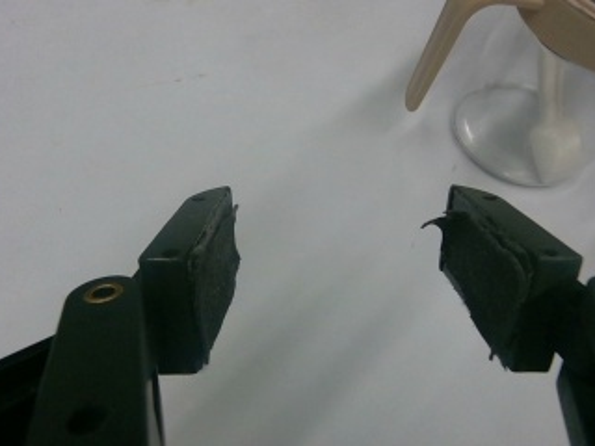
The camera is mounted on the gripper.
what's the real distance the spot at (242, 359) to the spot at (129, 257)
Use centimetres. Reply in plain English. The 3D distance between the spot at (242, 359) and the spot at (129, 257) comes to 7.0 centimetres.
how far apart the spot at (436, 361) and the spot at (313, 223)
Use centimetres. Reply in plain English. Measured point to point, the spot at (436, 361) and the spot at (313, 223) are 8.3 centimetres apart.
Depth estimate for the spot at (324, 214), please. Use centimetres. Reply in plain English. The camera sees the spot at (324, 214) at a depth of 20.1 centimetres.
Which lies at the greater depth: the spot at (149, 290) or the spot at (129, 257)? Reply in plain English. Of the spot at (149, 290) and the spot at (129, 257), the one sitting further away is the spot at (129, 257).
Tell me how far into the scene the spot at (242, 359) sits, measured from the camera. Use centimetres. Reply in plain English. From the viewpoint of this photo, the spot at (242, 359) is 16.8 centimetres away.
Measure how far the spot at (149, 290) and the spot at (45, 78) are from each other. Use centimetres. Reply in plain English. The distance of the spot at (149, 290) from the spot at (45, 78) is about 21.9 centimetres.
The spot at (436, 361) and the spot at (45, 78): how much farther off is the second one, in centimetres? Reply in plain English. Relative to the camera, the spot at (45, 78) is deeper than the spot at (436, 361) by 6.4 centimetres.
Range to the spot at (313, 223), in centimetres? Reply in plain English. The estimated depth of the spot at (313, 223) from the camera is 19.8 centimetres.
